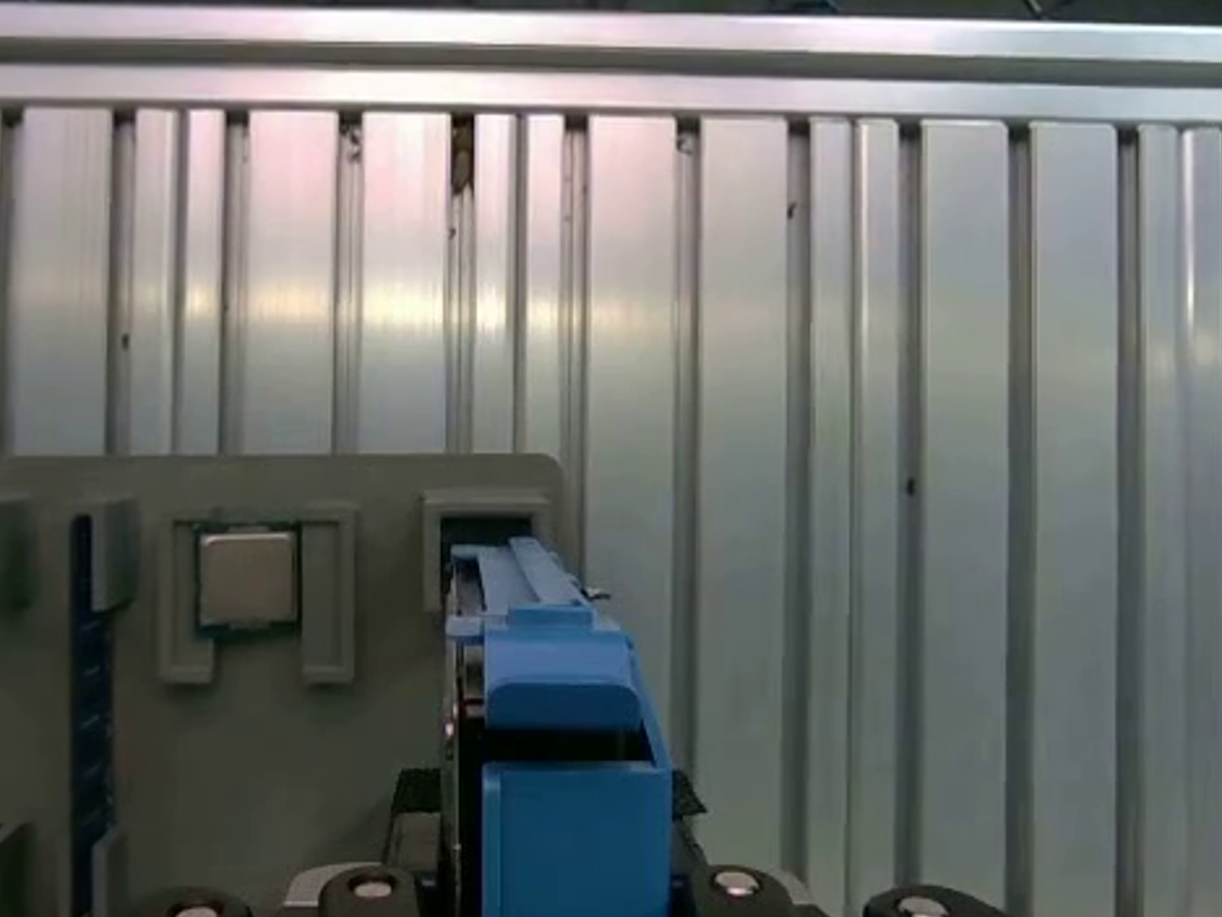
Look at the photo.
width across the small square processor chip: 3 centimeters
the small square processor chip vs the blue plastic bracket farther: the small square processor chip
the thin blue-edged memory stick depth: 33 centimeters
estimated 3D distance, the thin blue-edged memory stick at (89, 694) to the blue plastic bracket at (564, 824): 26 centimeters
